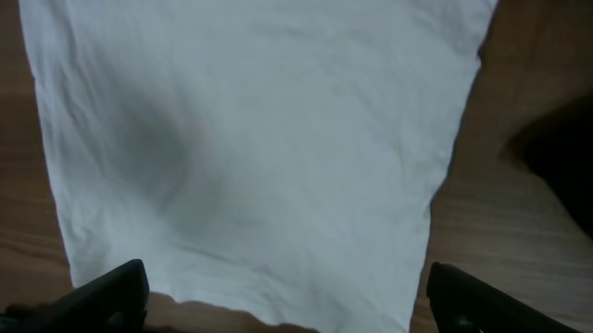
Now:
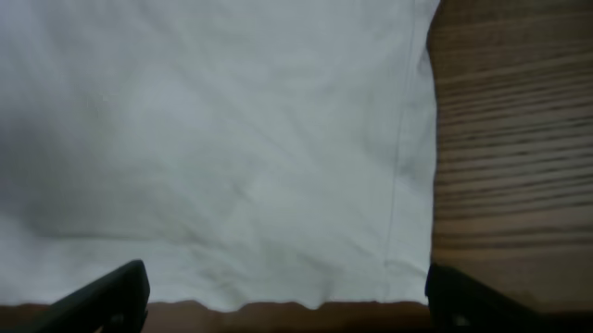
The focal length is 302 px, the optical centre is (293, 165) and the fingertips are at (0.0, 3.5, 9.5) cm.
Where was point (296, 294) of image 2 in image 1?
[318, 325]
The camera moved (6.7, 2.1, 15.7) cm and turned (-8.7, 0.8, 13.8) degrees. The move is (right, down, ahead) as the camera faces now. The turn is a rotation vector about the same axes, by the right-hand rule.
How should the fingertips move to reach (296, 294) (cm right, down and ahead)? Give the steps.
Same point in image 1: (318, 325)
Lens distortion: small
Corrected for the turn = (318, 325) rotated by (8.7, -0.8, -13.8) degrees = (342, 261)
Parallax in x = 342 - 296 = 46 px
Pixels from centre = 342 - 293 = 49 px
Depth = (focal length * move right - pixels from centre * move ahead) / parallax = (302 * 6.7 - 49 * 15.7) / 46 = (2023.4 - 769.3) / 46 = 1254.1 / 46 = 27.3 cm
Right of the camera = (x - centre x) * depth / focal length = (296 - 293) * 27.3 / 302 = 0.3 cm
Down from the camera = (y - centre y) * depth / focal length = (294 - 165) * 27.3 / 302 = 11.7 cm
From the fingertips = (right, down, depth) - fingertips = (0.3, 11.7, 27.3) - (0.0, 3.5, 9.5) = (0.3, 8.2, 17.8) cm
Between the fingers? no
